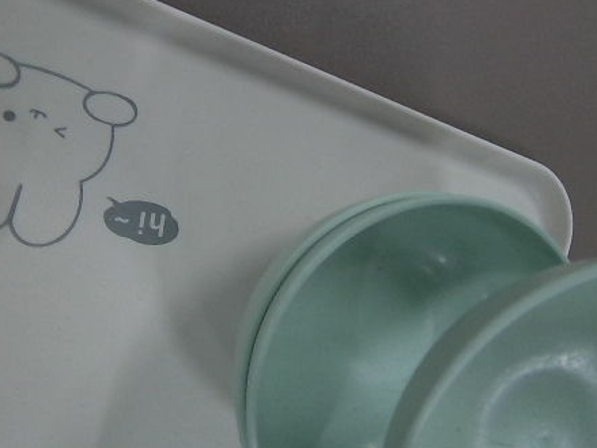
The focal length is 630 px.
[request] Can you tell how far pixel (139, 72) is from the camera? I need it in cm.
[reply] 24.3 cm
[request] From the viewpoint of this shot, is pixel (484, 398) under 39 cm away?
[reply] yes
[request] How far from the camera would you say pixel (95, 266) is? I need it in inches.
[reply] 9.7 in
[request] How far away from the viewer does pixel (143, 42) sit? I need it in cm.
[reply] 24.2 cm
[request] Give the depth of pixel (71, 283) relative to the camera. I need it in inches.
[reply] 9.6 in
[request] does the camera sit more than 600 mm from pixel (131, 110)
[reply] no
